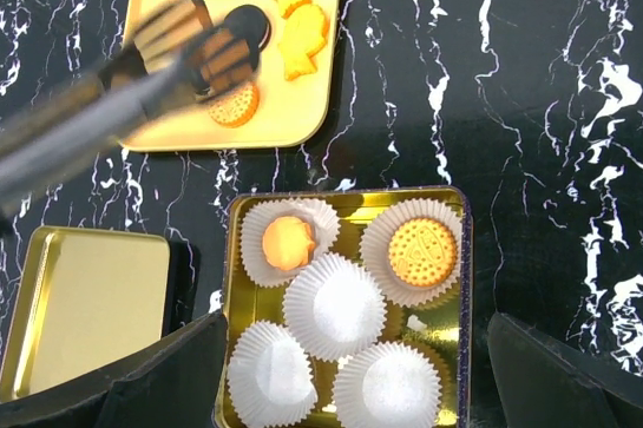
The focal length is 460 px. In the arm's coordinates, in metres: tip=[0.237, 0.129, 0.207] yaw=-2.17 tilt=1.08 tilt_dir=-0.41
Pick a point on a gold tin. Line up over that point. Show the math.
Gold tin: pixel (464, 320)
Spot straight below the gripper: (445, 337)
Offset right in the image: about 0.018 m
Offset up in the image: about 0.010 m
Image right, in the arm's axes = (cos(yaw), sin(yaw)) = (cos(-2.17), sin(-2.17)) = (-0.564, -0.826)
Image up, in the arm's axes = (-sin(yaw), cos(yaw)) = (0.826, -0.564)
Move = offset right * image right + offset up * image up = 0.018 * (-0.564, -0.826) + 0.010 * (0.826, -0.564) = (-0.002, -0.021) m
New position = tip + move = (0.237, 0.129) + (-0.002, -0.021) = (0.235, 0.108) m
Distance to move = sqrt((-0.002)^2 + (-0.021)^2) = 0.021 m
Lined up to begin with (within 0.02 m)? 0.021 >= 0.02, so no
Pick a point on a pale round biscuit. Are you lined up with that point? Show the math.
Pale round biscuit: pixel (422, 251)
Spot straight below the gripper: (445, 337)
Offset right in the image: about -0.013 m
Offset up in the image: about 0.059 m
Image right, in the arm's axes = (cos(yaw), sin(yaw)) = (cos(-2.17), sin(-2.17)) = (-0.564, -0.826)
Image up, in the arm's axes = (-sin(yaw), cos(yaw)) = (0.826, -0.564)
Move = offset right * image right + offset up * image up = -0.013 * (-0.564, -0.826) + 0.059 * (0.826, -0.564) = (0.056, -0.023) m
New position = tip + move = (0.237, 0.129) + (0.056, -0.023) = (0.293, 0.106) m
Distance to move = sqrt(0.056^2 + (-0.023)^2) = 0.061 m
Lined up (within 0.02 m)? 0.061 >= 0.02, so no
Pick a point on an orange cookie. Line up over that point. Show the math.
Orange cookie: pixel (288, 242)
Spot straight below the gripper: (445, 337)
Offset right in the image: about -0.114 m
Offset up in the image: about 0.073 m
Image right, in the arm's axes = (cos(yaw), sin(yaw)) = (cos(-2.17), sin(-2.17)) = (-0.564, -0.826)
Image up, in the arm's axes = (-sin(yaw), cos(yaw)) = (0.826, -0.564)
Move = offset right * image right + offset up * image up = -0.114 * (-0.564, -0.826) + 0.073 * (0.826, -0.564) = (0.125, 0.053) m
New position = tip + move = (0.237, 0.129) + (0.125, 0.053) = (0.362, 0.182) m
Distance to move = sqrt(0.125^2 + 0.053^2) = 0.136 m
Lined up to begin with (within 0.02 m)? 0.136 >= 0.02, so no
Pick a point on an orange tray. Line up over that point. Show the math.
Orange tray: pixel (288, 110)
Spot straight below the gripper: (445, 337)
Offset right in the image: about -0.124 m
Offset up in the image: about 0.190 m
Image right, in the arm's axes = (cos(yaw), sin(yaw)) = (cos(-2.17), sin(-2.17)) = (-0.564, -0.826)
Image up, in the arm's axes = (-sin(yaw), cos(yaw)) = (0.826, -0.564)
Move = offset right * image right + offset up * image up = -0.124 * (-0.564, -0.826) + 0.190 * (0.826, -0.564) = (0.227, -0.005) m
New position = tip + move = (0.237, 0.129) + (0.227, -0.005) = (0.464, 0.124) m
Distance to move = sqrt(0.227^2 + (-0.005)^2) = 0.227 m
Lined up to begin with (within 0.02 m)? 0.227 >= 0.02, so no
